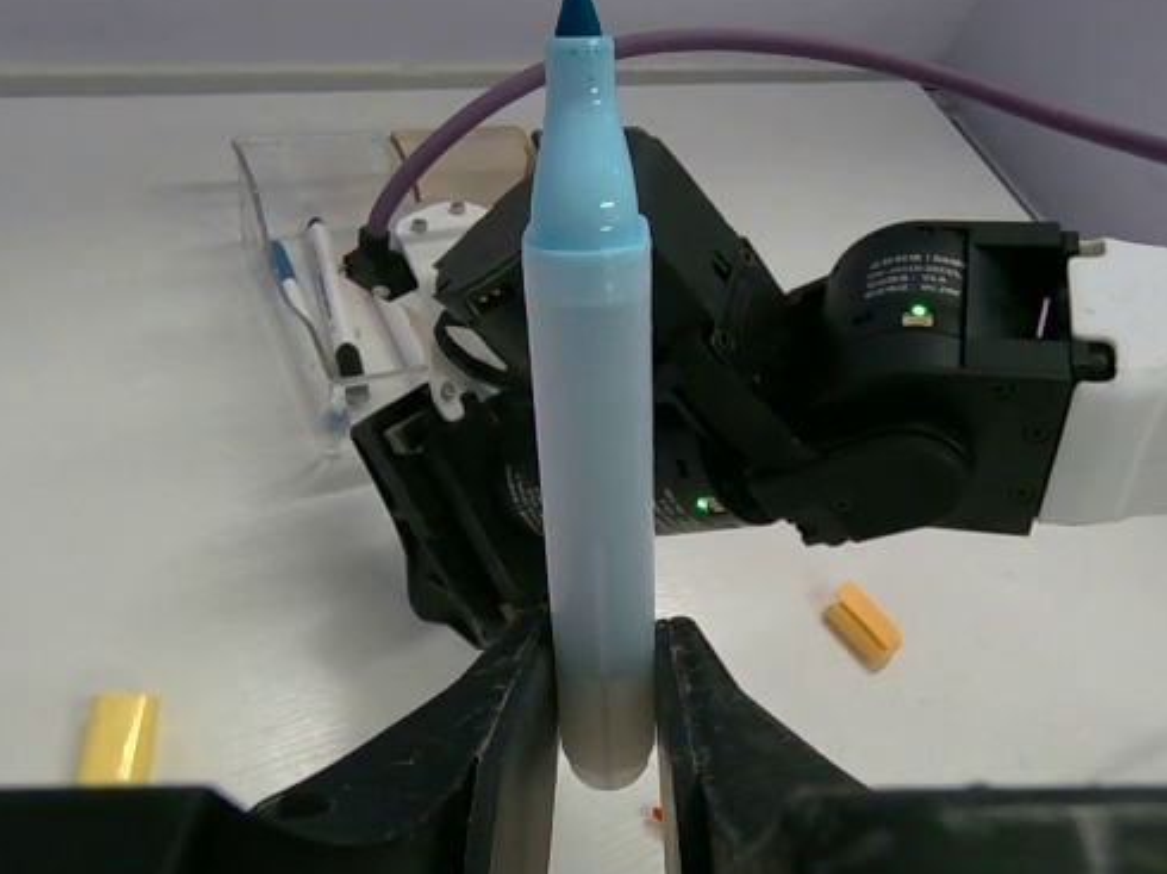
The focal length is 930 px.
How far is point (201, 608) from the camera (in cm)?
39.2
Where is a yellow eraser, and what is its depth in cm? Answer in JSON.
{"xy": [122, 725], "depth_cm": 34.6}
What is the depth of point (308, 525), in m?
0.429
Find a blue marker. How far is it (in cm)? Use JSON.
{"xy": [587, 277], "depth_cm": 10.1}
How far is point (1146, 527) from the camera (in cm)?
64.5
